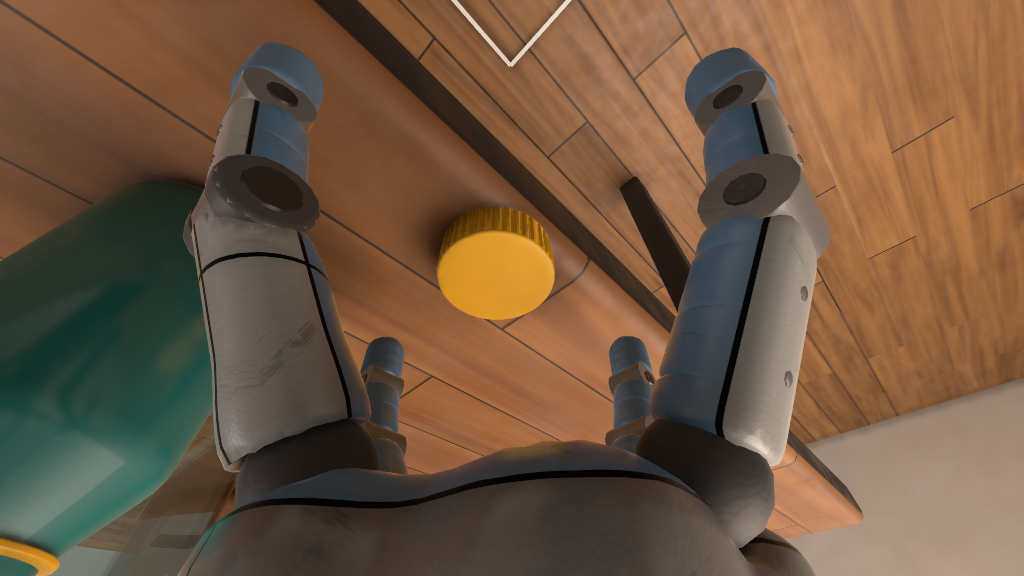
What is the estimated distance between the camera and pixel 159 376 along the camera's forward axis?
0.10m

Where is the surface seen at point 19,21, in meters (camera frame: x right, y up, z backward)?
(-0.141, 0.076, -0.107)

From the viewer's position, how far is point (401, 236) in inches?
6.22

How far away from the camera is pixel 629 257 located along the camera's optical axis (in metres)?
1.20

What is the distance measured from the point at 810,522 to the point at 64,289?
630 mm

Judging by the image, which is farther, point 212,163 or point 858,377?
point 858,377

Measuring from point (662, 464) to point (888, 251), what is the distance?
166.8cm

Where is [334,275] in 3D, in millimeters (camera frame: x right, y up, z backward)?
(-82, 6, -172)

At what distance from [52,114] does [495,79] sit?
2.785ft

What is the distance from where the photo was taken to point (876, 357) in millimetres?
1582

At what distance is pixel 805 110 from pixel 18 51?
122.7cm

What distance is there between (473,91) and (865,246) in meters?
1.30

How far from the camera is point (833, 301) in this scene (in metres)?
1.35

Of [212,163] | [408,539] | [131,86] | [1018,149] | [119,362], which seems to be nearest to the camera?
[408,539]

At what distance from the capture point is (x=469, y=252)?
0.14m

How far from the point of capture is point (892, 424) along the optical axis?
1.92 meters

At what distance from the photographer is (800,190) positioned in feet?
0.17

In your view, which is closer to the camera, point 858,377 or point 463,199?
point 463,199

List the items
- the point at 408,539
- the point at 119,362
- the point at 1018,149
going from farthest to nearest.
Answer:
the point at 1018,149, the point at 119,362, the point at 408,539

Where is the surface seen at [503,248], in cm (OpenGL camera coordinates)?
(-0.3, 1.5, -14.1)

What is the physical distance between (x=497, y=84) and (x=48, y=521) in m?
0.94

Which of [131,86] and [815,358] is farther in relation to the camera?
[815,358]

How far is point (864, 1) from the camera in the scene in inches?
30.14
